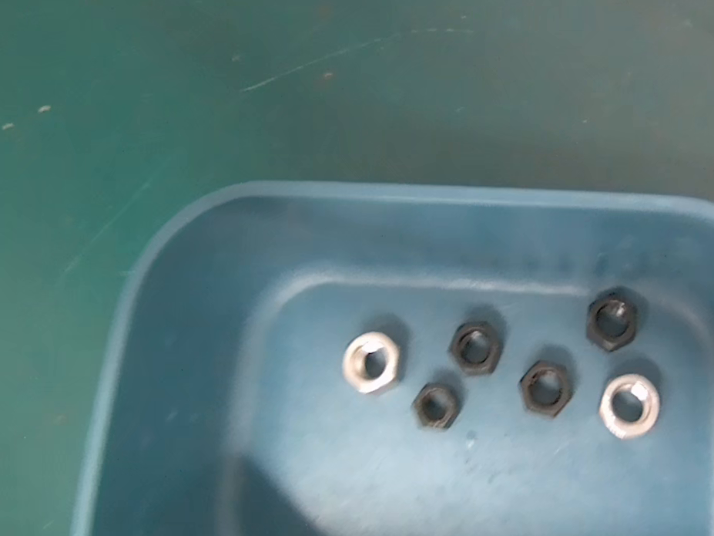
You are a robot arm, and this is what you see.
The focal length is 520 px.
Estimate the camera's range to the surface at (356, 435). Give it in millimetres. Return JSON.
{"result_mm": 271}
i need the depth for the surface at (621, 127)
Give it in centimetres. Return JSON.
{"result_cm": 30.1}
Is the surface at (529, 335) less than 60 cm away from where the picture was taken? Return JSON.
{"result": true}
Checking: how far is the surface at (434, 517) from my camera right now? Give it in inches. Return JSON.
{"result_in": 9.8}
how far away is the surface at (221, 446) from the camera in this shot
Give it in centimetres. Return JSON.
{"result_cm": 28.9}
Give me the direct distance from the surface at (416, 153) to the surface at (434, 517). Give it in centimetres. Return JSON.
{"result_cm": 19.9}
